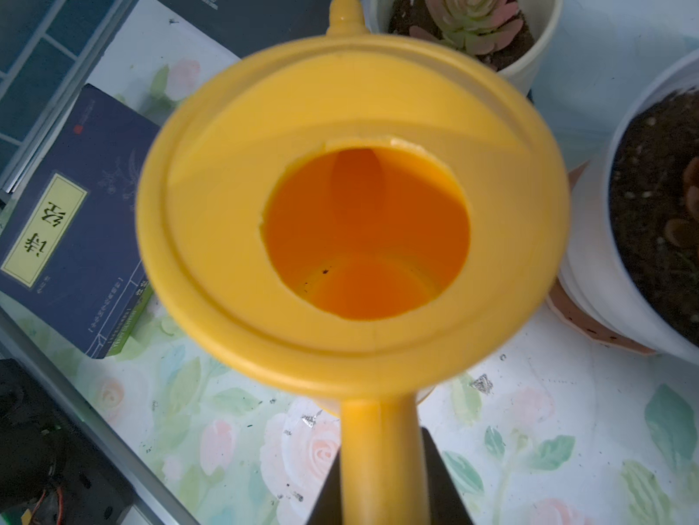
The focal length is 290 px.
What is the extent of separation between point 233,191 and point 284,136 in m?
0.01

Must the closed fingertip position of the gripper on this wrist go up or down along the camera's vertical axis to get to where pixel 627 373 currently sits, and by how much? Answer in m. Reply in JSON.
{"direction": "down", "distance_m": 0.022}

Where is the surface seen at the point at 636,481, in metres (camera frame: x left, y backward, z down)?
(-0.200, -0.180, 0.142)

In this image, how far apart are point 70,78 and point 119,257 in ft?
0.92

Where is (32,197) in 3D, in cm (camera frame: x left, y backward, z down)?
(27.2, -28.5, -5.2)

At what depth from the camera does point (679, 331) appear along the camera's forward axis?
115mm

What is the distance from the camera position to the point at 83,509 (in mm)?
275

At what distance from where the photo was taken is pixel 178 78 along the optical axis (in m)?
0.34

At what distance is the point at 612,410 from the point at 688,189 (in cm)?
15.4

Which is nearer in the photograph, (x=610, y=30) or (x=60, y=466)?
(x=610, y=30)

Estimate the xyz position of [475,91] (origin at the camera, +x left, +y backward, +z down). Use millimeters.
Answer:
(-29, -66, -37)

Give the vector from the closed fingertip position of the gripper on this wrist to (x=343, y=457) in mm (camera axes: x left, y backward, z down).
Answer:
(11, 38, -19)

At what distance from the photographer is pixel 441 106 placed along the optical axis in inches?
2.57

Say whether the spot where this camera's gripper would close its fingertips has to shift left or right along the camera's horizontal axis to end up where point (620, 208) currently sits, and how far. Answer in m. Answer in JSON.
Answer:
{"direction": "right", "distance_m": 0.117}

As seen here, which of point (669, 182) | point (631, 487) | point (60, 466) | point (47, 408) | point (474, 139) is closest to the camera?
point (474, 139)

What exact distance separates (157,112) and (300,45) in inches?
13.21

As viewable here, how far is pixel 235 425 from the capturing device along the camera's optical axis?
0.860 feet

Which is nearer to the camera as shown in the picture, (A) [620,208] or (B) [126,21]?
(A) [620,208]

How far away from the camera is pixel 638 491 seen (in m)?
0.18

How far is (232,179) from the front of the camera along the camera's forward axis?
0.06 m

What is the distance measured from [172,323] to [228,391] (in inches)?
3.25

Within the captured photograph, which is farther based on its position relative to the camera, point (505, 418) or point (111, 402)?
point (111, 402)

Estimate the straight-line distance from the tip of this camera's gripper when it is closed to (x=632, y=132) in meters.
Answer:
0.17

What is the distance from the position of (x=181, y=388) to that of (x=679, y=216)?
365mm

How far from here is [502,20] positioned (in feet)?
0.55

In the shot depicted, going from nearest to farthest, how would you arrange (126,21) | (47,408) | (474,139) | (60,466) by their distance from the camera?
(474,139) → (60,466) → (47,408) → (126,21)

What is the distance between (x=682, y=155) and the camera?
12.3 cm
